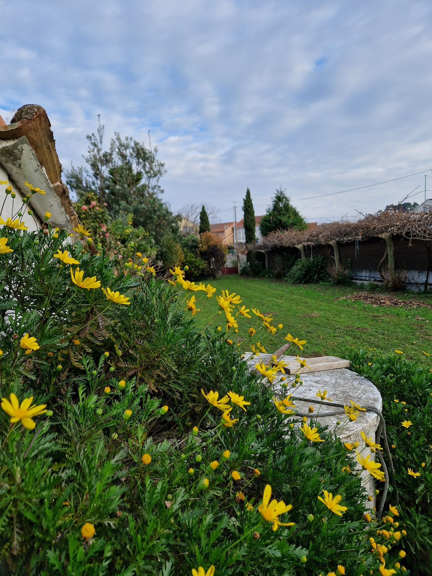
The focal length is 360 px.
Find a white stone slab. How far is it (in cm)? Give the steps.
Location: (340, 395)
Endpoints: (247, 352), (382, 482)
Apparent span = √((382 - 247)² + (482 - 352)²) = 187 px
Actual span ≈ 58.0 cm
Depth = focal length × actual span / apparent span = 360 × 58.0 / 187 = 111.7 cm
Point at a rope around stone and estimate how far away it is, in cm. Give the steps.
Location: (378, 441)
Endpoints: (297, 396), (399, 500)
Apparent span = √((399 - 297)² + (500 - 396)²) = 146 px
Actual span ≈ 41.8 cm
Depth = focal length × actual span / apparent span = 360 × 41.8 / 146 = 103.1 cm
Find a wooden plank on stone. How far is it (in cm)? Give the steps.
Location: (314, 364)
Endpoints: (279, 359), (349, 363)
Apparent span = √((349 - 279)² + (363 - 359)²) = 70 px
Actual span ≈ 26.3 cm
Depth = focal length × actual span / apparent span = 360 × 26.3 / 70 = 135.3 cm
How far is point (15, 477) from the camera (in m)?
0.58
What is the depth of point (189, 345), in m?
0.87
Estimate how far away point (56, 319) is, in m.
0.75
